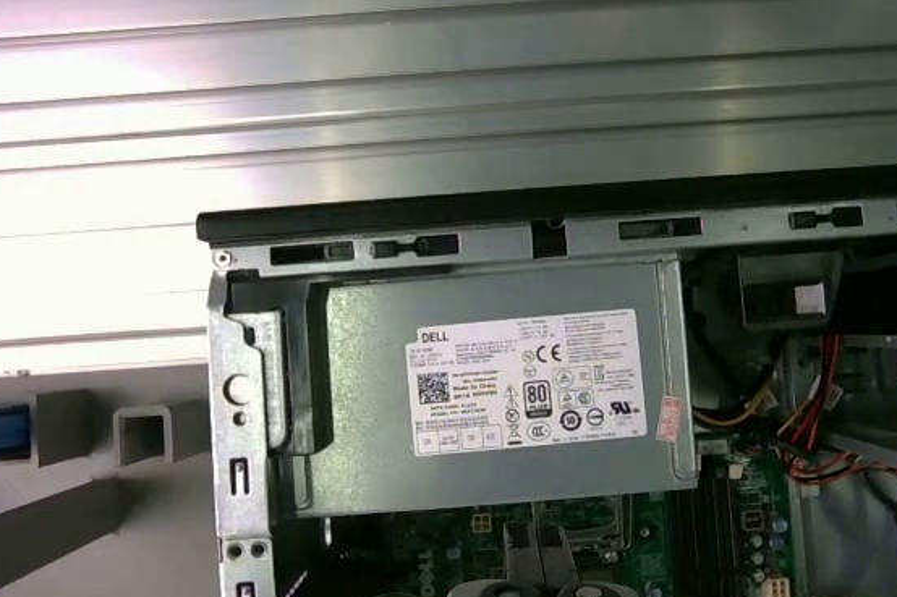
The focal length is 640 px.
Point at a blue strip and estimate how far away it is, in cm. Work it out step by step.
Pixel: (0, 429)
Edges: (4, 408), (4, 458)
Size in the image = 458 - 408 = 50 px
True size: about 2.5 cm
Distance = focal length * true size / size in the image = 640 * 2.5 / 50 = 32.0 cm
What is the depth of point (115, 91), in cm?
37.8
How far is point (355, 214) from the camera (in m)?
0.20
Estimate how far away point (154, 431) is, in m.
0.35
